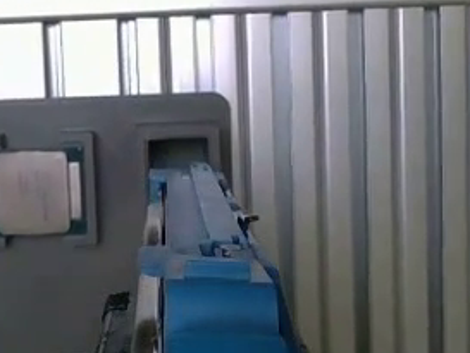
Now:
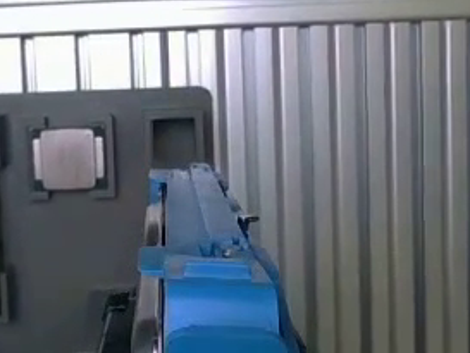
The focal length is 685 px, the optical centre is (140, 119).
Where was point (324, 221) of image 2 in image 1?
[379, 274]
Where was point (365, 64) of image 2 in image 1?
[436, 63]
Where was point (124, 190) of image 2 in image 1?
[109, 233]
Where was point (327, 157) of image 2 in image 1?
[384, 188]
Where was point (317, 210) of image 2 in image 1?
[370, 260]
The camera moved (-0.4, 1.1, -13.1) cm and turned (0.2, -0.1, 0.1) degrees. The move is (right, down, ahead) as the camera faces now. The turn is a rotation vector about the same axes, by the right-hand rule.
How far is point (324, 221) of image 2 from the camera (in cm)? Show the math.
In image 1: (379, 274)
Lens distortion: small
Without the rotation = (379, 274) rotated by (-0.2, 0.1, -0.1) degrees = (381, 276)
Parallax in x = 381 - 324 = 57 px
Pixels from centre = 381 - 140 = 241 px
Depth = (focal length × move right - pixels from centre × move ahead) / parallax = (685 × (-0.4) - 241 × (-13.1)) / 57 = (-274 - (-3157.1)) / 57 = 2883.1 / 57 = 50.6 cm
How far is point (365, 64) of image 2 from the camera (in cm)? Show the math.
In image 1: (436, 63)
Lens distortion: small
Without the rotation = (436, 63) rotated by (-0.2, 0.1, -0.1) degrees = (437, 65)
Parallax in x = 437 - 365 = 72 px
Pixels from centre = 437 - 140 = 297 px
Depth = (focal length × move right - pixels from centre × move ahead) / parallax = (685 × (-0.4) - 297 × (-13.1)) / 72 = (-274 - (-3890.7)) / 72 = 3616.7 / 72 = 50.2 cm
